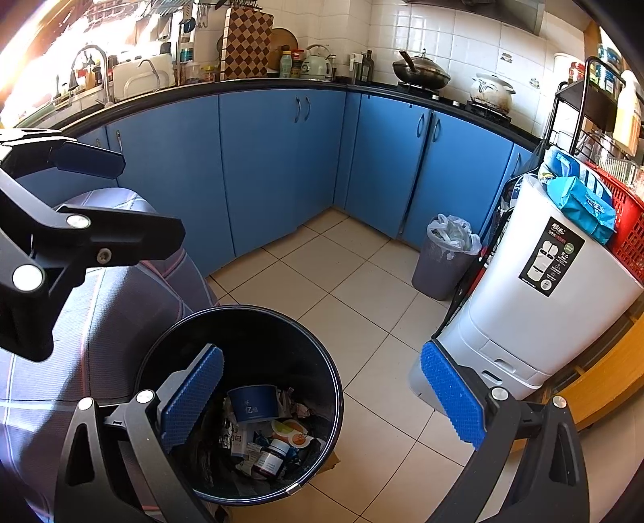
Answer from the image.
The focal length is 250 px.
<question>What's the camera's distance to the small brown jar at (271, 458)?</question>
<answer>29.4 centimeters</answer>
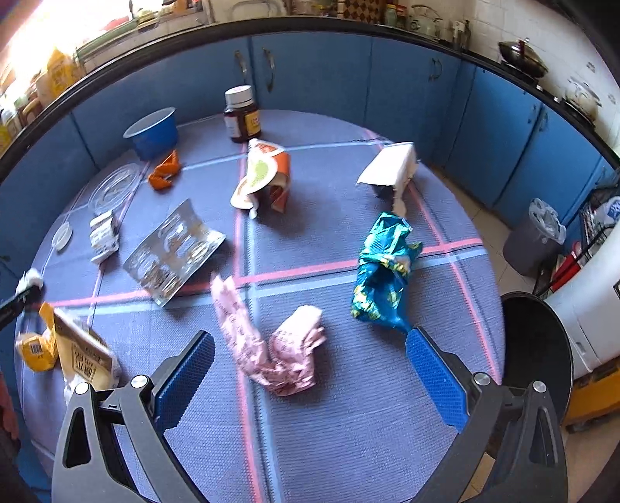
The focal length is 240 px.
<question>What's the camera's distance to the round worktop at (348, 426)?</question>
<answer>10.7 centimeters</answer>
